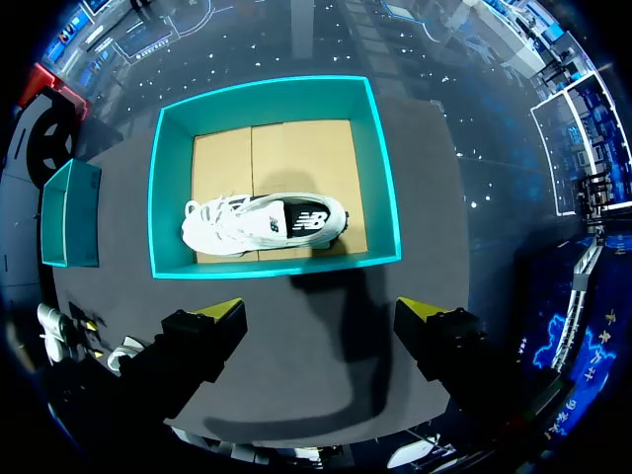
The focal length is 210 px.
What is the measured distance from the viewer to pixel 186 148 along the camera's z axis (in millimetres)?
357

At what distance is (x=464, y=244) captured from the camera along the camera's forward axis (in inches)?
16.80

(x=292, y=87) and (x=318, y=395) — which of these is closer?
(x=292, y=87)

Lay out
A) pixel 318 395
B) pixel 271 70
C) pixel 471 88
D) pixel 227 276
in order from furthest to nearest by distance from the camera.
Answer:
pixel 471 88 → pixel 271 70 → pixel 318 395 → pixel 227 276

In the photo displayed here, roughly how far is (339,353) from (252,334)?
188mm

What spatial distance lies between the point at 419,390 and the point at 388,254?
17.86 inches

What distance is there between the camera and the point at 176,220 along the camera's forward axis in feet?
1.055

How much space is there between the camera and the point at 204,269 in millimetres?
291

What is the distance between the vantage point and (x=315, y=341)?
389 mm

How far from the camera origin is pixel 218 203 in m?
0.315

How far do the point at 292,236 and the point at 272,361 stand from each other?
11.19 inches

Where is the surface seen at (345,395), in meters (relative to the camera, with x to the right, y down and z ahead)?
(0.059, 0.404, 0.384)

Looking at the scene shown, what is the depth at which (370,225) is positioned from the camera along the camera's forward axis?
14.59 inches

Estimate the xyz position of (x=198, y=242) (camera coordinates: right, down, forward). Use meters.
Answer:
(-0.210, 0.025, 0.318)

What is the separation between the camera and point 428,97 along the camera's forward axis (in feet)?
1.460

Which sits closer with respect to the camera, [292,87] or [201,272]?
[201,272]

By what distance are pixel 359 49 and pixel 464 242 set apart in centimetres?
60.5

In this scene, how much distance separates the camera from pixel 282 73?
41.8 centimetres

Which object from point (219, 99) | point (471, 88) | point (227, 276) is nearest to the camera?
point (227, 276)

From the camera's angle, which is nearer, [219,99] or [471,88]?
[219,99]

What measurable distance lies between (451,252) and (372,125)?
0.340 m

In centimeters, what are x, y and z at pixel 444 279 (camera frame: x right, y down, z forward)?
(28.9, 12.1, 41.7)

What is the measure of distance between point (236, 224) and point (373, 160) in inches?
9.26
